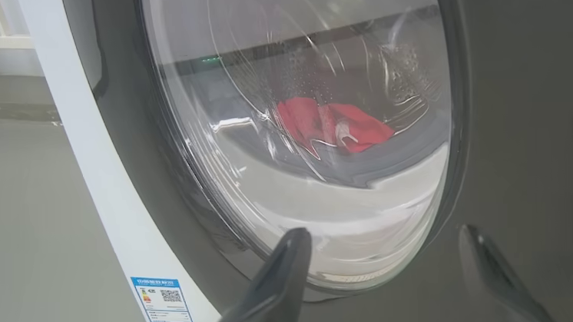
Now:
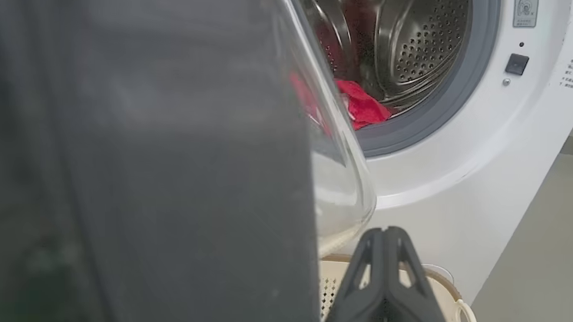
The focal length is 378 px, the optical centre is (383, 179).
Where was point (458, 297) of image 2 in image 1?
hidden
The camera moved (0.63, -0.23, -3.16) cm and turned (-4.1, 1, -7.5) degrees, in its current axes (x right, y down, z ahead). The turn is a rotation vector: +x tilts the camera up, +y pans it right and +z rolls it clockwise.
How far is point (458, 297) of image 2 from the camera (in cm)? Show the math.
Match in image 1: hidden, so can't triangulate
Depth: about 58.5 cm
